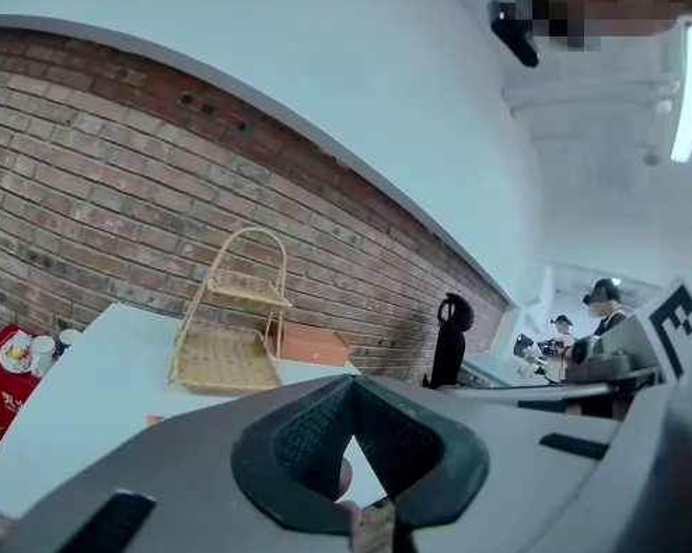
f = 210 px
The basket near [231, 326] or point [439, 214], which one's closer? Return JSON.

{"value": "basket near [231, 326]"}

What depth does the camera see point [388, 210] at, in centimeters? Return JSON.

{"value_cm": 90.2}

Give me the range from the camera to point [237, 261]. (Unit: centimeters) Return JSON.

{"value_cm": 62.0}

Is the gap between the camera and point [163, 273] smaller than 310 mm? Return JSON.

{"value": false}

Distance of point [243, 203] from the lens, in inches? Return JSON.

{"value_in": 23.3}

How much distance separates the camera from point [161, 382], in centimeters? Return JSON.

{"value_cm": 30.2}

